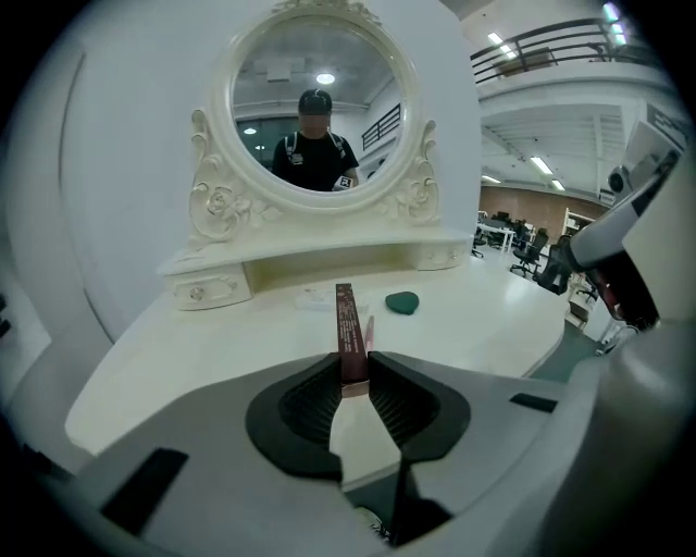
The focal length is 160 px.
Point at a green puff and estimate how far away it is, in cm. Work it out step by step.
Position in the image: (405, 302)
Edges: (386, 303), (419, 303)
Apparent span = 419 - 386 = 33 px
Real span: about 5.5 cm
Distance from the camera = focal length * real span / apparent span = 160 * 5.5 / 33 = 26.7 cm
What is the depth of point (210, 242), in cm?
31.6
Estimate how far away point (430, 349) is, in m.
0.181
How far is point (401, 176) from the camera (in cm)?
38.9
